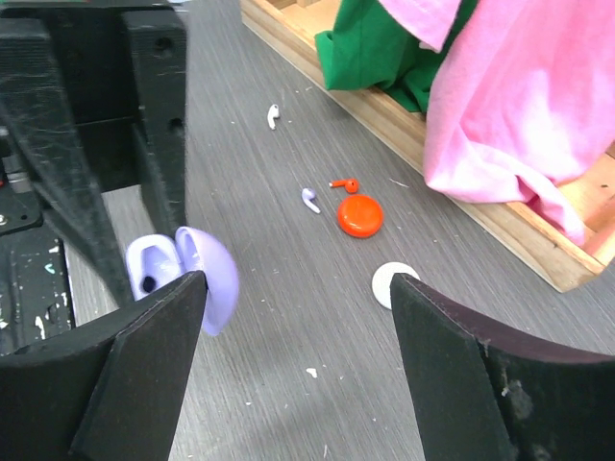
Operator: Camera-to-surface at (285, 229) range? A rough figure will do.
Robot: 414 millimetres.
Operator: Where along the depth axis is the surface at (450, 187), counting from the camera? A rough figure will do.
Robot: 377 millimetres.
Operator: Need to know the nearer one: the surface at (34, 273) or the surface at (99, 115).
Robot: The surface at (99, 115).
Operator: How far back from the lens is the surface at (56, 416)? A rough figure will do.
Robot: 62 millimetres.
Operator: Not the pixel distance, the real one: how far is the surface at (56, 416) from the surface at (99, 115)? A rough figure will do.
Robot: 142 millimetres.
